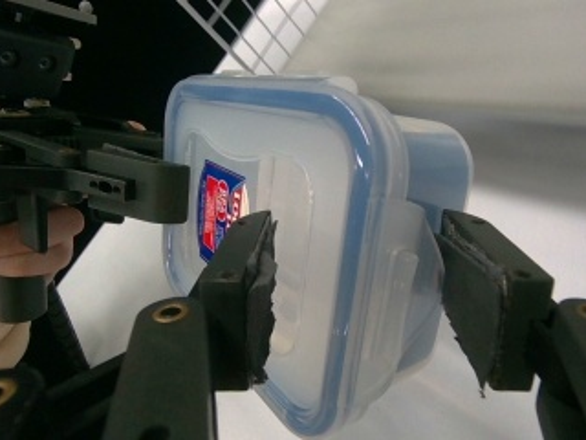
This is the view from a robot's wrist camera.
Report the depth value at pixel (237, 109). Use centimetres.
12.3 cm
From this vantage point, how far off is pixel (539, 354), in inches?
2.6 in
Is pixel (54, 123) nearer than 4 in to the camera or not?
no
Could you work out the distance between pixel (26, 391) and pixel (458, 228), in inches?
3.2 in
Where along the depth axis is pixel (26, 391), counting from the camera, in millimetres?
53 mm
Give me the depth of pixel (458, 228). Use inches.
3.4 in
